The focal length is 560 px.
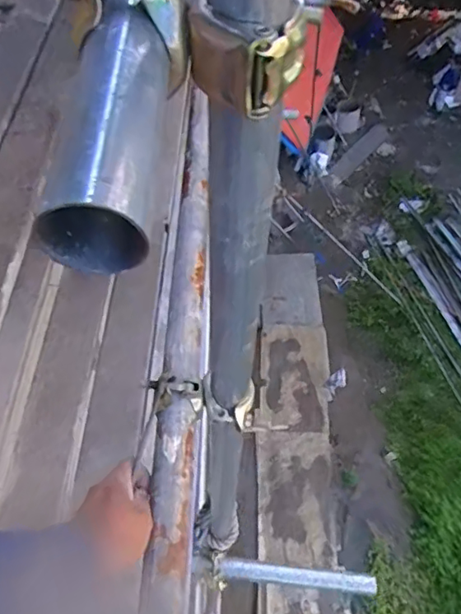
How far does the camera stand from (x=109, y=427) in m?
1.510

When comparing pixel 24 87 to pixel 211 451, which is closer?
pixel 211 451

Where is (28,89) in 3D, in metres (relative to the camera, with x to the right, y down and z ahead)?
(-0.651, -0.701, 1.770)

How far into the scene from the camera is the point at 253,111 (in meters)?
0.302

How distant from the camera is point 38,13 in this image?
84.78 inches

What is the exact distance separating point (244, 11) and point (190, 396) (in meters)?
0.482

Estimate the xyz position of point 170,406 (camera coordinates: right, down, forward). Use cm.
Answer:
(-7.1, 11.8, 67.7)

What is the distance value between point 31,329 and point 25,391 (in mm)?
189

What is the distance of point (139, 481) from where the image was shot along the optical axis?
25.76 inches

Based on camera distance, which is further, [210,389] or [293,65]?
[210,389]

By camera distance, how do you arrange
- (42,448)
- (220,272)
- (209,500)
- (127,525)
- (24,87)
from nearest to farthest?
(220,272)
(127,525)
(209,500)
(42,448)
(24,87)

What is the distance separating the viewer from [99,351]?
5.507 ft

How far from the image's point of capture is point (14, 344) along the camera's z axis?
1657mm

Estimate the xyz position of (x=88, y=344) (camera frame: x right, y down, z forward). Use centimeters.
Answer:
(-42.7, 11.2, 169.4)

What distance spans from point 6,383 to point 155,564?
1145 mm

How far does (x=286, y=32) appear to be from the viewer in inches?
11.22

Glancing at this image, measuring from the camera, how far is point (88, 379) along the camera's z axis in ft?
5.294

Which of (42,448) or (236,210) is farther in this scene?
(42,448)

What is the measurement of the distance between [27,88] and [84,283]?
0.656 m

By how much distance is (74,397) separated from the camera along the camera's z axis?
158.2 cm

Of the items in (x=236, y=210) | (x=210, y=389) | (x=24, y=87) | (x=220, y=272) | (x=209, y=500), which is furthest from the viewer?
(x=24, y=87)

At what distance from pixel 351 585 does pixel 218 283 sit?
1197mm

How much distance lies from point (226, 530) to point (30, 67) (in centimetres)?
152.5
